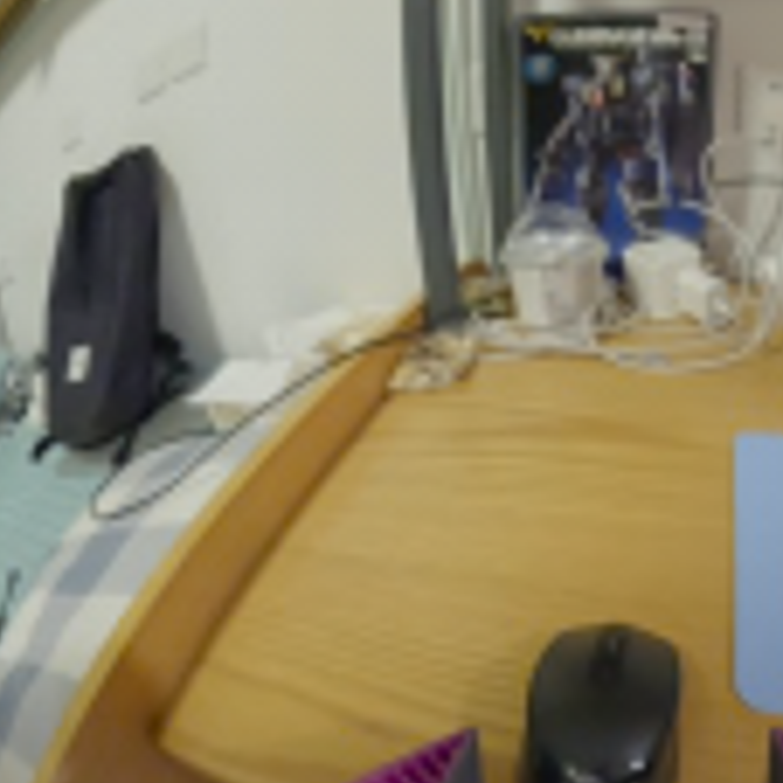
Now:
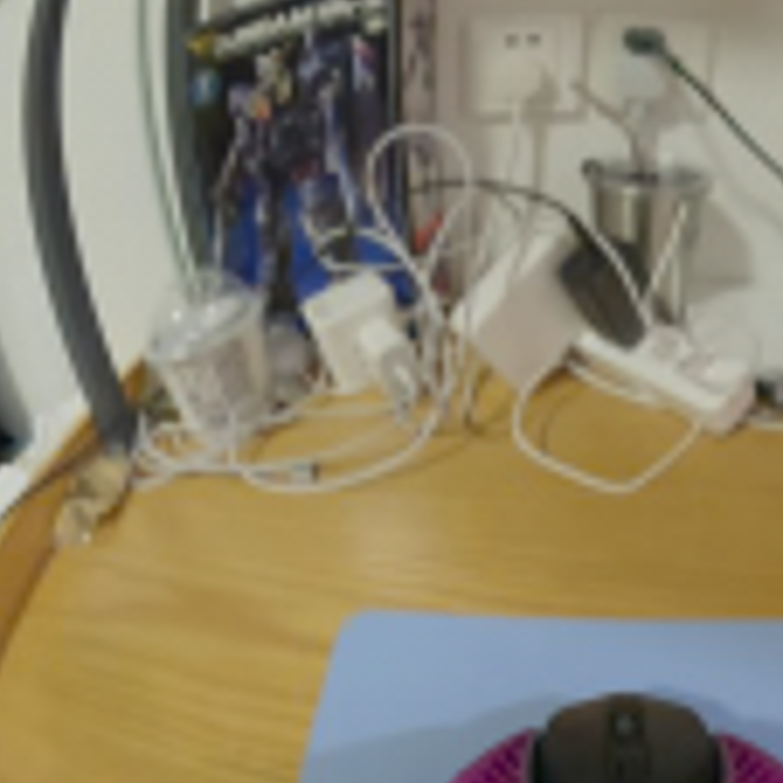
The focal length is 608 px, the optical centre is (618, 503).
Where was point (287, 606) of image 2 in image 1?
[681, 429]
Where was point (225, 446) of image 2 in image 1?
[581, 337]
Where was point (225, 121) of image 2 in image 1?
[557, 98]
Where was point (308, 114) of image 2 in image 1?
[635, 110]
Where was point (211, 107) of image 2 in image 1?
[546, 84]
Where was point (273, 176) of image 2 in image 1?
[600, 151]
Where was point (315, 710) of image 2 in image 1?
[730, 481]
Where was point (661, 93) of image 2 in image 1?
out of view
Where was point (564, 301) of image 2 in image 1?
out of view
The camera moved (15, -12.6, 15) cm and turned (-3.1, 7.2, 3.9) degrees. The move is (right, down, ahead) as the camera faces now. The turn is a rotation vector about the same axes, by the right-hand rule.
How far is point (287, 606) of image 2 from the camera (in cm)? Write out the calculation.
In image 1: (681, 429)
Lens distortion: too large to triangulate
Depth by eye ≈ 26.5 cm
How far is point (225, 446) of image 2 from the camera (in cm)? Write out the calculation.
In image 1: (581, 337)
Lens distortion: too large to triangulate
Depth by eye ≈ 34.0 cm
